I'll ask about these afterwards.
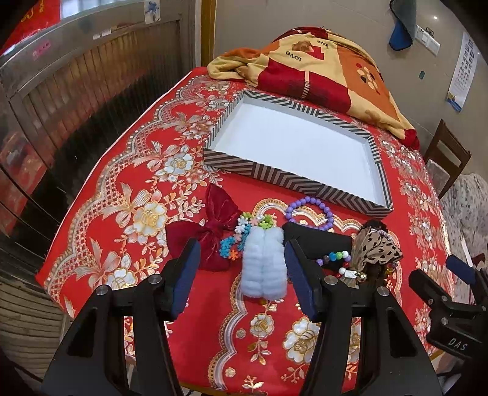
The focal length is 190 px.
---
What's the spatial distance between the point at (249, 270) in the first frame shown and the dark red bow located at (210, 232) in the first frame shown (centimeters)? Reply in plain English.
My estimate is 6.4 centimeters.
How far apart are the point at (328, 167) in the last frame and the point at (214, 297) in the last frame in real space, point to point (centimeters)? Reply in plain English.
28.6 centimeters
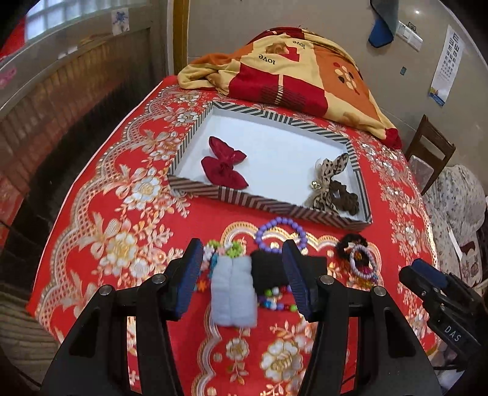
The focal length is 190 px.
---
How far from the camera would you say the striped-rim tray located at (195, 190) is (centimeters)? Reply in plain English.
Approximately 26.4 centimeters.
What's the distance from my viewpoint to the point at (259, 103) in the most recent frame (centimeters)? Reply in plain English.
Roughly 45.5 centimeters.
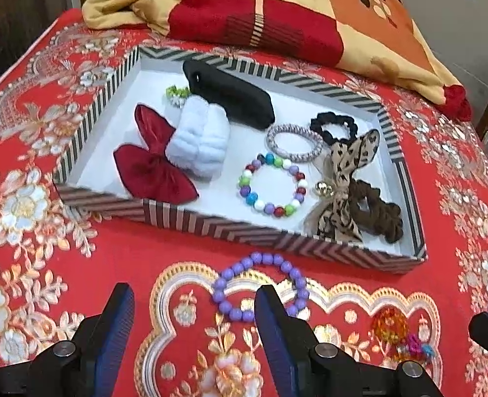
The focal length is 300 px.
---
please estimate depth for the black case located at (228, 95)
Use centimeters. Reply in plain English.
I'd say 30.3 centimeters.
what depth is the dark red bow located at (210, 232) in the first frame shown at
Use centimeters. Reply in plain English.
It's roughly 21.5 centimeters from the lens.
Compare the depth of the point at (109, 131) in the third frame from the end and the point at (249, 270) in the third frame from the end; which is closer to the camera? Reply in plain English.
The point at (249, 270) in the third frame from the end, I think.
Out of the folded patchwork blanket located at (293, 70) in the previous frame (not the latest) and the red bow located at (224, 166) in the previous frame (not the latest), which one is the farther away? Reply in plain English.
Probably the folded patchwork blanket.
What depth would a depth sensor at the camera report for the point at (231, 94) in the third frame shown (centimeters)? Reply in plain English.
Somewhere near 30.5 centimeters.
